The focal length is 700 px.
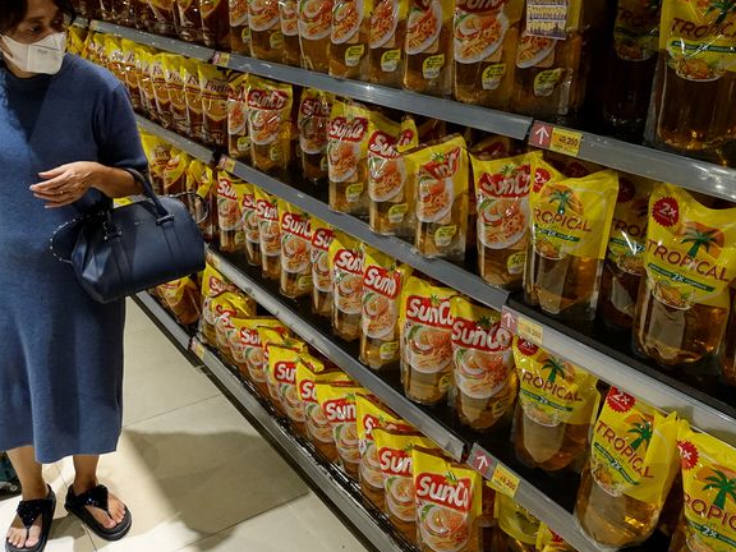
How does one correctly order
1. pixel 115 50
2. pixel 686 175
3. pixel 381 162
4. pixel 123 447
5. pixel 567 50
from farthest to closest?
pixel 115 50
pixel 123 447
pixel 381 162
pixel 567 50
pixel 686 175

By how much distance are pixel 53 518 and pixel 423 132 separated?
5.45 ft

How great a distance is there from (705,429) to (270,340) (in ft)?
5.10

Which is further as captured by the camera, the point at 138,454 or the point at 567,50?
the point at 138,454

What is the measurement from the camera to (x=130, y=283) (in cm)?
174

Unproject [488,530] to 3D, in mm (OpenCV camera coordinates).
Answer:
(325, 687, 1911)

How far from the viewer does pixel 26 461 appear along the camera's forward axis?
206 cm

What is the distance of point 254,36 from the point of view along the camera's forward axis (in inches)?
88.7

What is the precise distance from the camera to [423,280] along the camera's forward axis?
1.83 meters

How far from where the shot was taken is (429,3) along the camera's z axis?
1621 mm

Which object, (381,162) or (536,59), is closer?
(536,59)

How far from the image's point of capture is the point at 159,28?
9.33 ft

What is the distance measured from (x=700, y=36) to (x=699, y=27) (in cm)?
1

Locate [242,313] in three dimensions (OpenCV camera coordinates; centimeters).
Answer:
(-47, 14, 263)

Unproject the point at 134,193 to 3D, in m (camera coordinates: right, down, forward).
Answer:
(-0.62, -0.22, 1.84)

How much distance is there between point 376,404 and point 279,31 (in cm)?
122

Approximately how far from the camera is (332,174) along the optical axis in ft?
6.57

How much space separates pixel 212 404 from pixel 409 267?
1.30m

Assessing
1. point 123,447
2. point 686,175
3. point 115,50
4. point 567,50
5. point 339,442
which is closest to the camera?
point 686,175

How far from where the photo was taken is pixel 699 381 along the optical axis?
1.22m

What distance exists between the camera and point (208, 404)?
2807mm

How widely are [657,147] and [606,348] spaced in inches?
14.9

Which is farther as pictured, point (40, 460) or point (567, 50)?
point (40, 460)
